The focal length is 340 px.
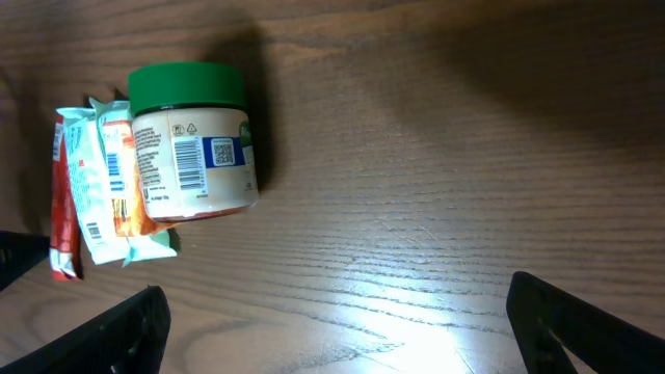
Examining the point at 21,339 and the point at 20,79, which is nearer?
the point at 20,79

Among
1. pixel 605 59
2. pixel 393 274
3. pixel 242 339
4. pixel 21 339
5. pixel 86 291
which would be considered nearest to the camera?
pixel 605 59

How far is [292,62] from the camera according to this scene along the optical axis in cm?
21.5

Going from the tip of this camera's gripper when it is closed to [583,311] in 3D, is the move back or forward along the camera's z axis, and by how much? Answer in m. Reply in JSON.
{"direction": "back", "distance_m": 0.025}

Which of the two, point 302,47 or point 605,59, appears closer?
point 605,59

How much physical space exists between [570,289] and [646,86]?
103mm

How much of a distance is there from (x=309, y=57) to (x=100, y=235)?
0.699ft

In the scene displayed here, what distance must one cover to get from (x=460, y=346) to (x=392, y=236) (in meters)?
0.075

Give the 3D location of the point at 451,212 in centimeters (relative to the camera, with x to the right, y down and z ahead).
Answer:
(6.9, 1.5, 19.1)

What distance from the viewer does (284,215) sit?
231mm

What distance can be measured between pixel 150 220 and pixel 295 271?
101mm

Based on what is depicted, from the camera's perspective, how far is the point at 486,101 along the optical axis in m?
0.178

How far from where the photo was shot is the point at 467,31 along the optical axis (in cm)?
17.8

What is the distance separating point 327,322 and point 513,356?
0.112 m

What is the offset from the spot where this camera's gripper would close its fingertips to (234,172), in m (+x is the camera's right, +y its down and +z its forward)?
(-0.054, -0.042, 0.096)

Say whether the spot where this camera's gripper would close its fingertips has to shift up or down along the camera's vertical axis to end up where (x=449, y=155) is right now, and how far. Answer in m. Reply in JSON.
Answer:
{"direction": "up", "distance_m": 0.052}

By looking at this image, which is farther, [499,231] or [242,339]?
[242,339]

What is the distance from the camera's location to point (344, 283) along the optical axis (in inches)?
8.65

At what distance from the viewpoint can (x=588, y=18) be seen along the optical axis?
15.9cm

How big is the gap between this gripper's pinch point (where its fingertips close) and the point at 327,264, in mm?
129

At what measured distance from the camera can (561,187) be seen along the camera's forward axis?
0.556 feet

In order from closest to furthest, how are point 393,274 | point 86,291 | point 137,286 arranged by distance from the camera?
1. point 393,274
2. point 137,286
3. point 86,291

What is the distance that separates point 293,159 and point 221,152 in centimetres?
5.1

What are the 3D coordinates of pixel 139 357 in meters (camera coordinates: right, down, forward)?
(-0.047, 0.043, 0.084)

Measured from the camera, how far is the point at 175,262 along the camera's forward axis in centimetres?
27.3

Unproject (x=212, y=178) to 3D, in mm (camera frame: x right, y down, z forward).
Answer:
(-63, -4, 183)

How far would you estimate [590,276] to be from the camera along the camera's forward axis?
16.9cm
